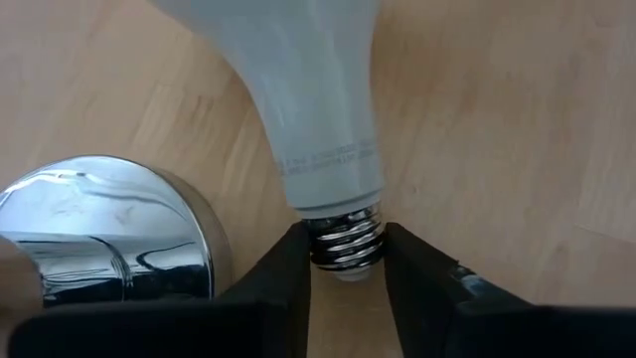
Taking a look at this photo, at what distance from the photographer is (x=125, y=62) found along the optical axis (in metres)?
0.145

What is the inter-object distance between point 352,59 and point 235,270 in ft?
0.281

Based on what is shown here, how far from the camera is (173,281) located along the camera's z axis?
0.102 metres

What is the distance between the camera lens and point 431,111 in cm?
12.6

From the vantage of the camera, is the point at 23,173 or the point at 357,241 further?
the point at 23,173

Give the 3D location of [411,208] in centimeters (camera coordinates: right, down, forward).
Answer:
(3.4, 1.0, 12.0)

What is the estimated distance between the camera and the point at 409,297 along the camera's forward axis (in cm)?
8.0

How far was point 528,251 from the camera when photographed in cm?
11.3

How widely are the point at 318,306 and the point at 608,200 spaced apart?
0.110m

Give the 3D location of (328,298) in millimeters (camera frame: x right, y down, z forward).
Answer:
(3, 43, 116)

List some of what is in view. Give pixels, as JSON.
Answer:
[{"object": "round silver socket", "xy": [99, 234]}]

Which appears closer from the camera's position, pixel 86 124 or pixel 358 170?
pixel 358 170

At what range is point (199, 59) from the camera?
0.141 metres

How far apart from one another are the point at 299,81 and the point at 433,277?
0.214ft

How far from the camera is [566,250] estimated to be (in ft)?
0.365

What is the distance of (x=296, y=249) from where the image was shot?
83mm

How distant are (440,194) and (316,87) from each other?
0.201 ft
